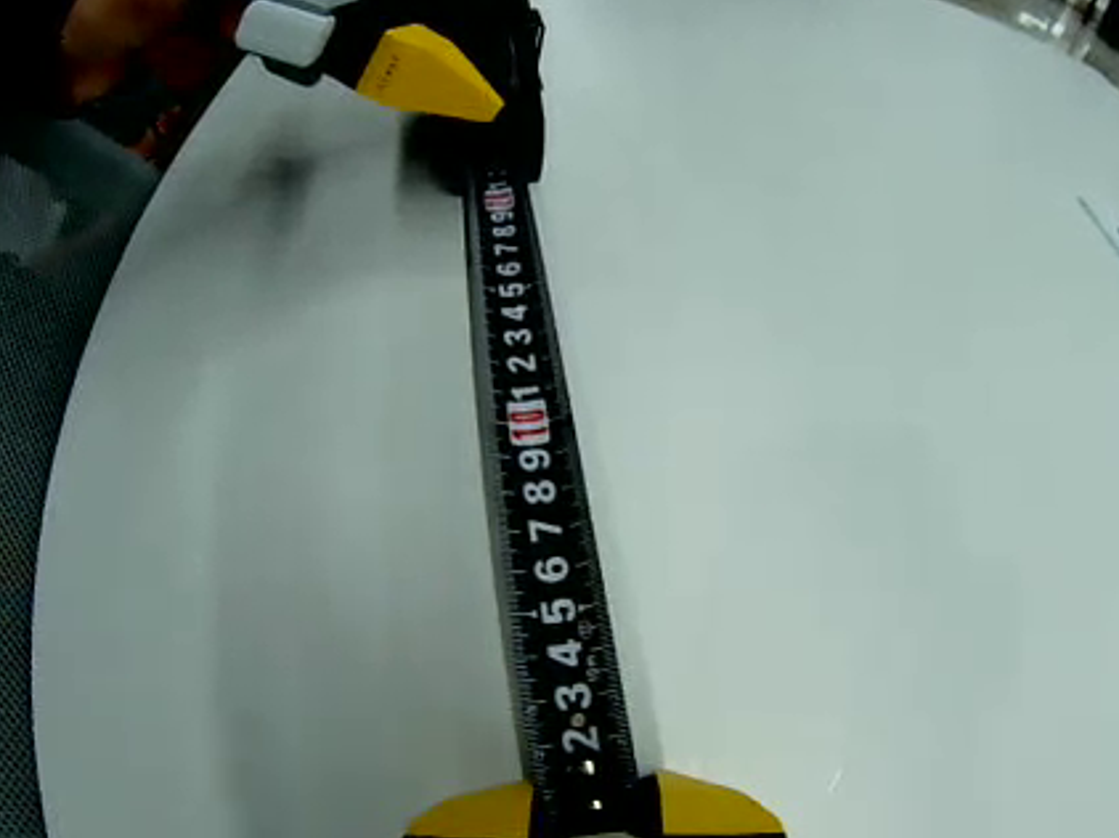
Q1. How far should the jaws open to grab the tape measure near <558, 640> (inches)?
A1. 0.9 inches.

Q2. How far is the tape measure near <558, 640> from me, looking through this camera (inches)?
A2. 4.6 inches.

